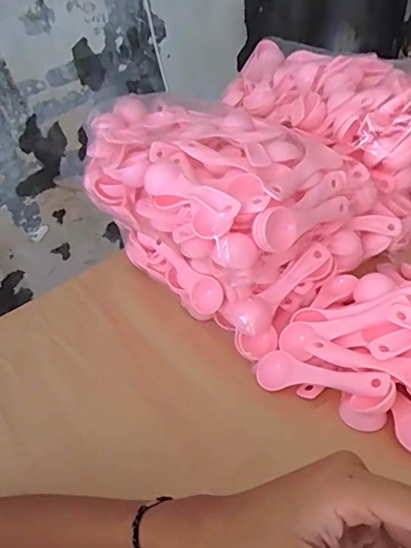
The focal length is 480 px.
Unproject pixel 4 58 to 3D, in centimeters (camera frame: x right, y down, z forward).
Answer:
(-37.2, -39.6, 89.8)

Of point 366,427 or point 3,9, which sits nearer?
point 366,427

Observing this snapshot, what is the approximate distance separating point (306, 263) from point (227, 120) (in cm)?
16.9

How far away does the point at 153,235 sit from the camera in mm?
519

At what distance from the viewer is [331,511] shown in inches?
8.06

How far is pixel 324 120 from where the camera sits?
0.555 m

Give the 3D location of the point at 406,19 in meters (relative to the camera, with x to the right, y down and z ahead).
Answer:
(0.584, -0.739, 1.471)

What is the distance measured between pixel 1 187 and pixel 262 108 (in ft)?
2.144

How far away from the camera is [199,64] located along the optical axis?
3.758ft

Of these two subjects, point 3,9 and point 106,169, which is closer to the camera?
point 106,169

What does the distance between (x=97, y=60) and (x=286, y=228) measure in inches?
30.81

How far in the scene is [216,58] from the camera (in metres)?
1.168

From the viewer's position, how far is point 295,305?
468mm

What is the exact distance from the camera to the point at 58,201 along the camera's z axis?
109.8 centimetres

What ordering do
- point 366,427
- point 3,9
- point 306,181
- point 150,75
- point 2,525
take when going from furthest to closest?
point 150,75 > point 3,9 > point 306,181 > point 366,427 > point 2,525

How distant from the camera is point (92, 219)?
116.7 centimetres

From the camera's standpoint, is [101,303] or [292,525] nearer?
[292,525]

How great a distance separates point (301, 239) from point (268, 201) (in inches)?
1.96

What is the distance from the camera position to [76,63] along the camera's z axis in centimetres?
98.8

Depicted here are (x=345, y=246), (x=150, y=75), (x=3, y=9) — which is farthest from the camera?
(x=150, y=75)

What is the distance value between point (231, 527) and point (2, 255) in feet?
3.215

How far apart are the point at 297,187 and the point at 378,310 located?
127 mm

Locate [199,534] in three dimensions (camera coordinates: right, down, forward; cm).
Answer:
(-0.3, 13.1, 23.3)
